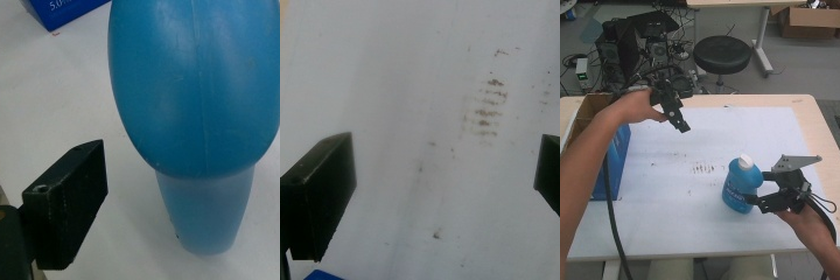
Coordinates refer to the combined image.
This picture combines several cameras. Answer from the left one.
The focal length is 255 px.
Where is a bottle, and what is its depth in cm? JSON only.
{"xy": [197, 88], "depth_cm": 5.9}
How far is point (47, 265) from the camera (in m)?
0.07
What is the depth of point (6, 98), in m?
0.30
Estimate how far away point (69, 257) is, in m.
0.07
